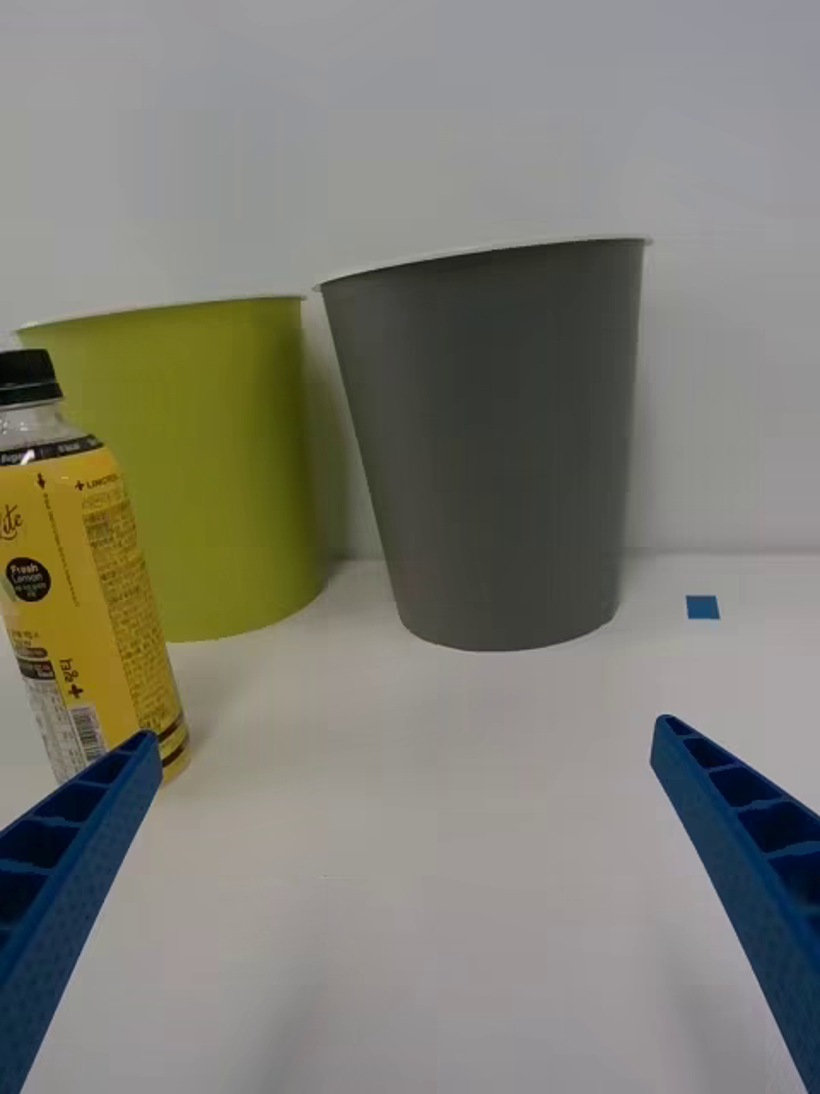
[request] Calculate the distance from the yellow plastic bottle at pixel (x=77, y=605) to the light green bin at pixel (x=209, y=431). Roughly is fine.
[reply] About 19 cm
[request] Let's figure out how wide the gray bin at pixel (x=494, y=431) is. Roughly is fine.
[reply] About 16 cm
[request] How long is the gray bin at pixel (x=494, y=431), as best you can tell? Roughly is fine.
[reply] About 23 cm
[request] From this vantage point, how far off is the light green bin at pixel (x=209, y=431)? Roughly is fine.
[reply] About 44 cm
